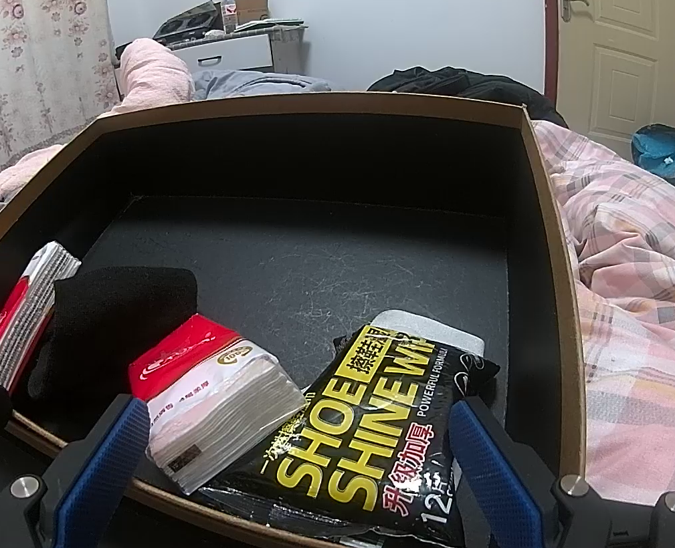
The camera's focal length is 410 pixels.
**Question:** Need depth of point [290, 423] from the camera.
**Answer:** About 14.0 centimetres

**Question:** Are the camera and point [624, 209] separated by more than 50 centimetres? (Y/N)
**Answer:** N

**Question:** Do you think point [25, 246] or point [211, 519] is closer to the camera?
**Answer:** Point [211, 519]

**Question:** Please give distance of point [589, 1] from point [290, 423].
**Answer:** About 250.6 centimetres

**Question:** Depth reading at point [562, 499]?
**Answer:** About 6.5 centimetres

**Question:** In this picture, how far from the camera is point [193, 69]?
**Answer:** About 179.7 centimetres

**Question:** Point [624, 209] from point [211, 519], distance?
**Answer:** About 38.4 centimetres

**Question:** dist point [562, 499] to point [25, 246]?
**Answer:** About 33.5 centimetres

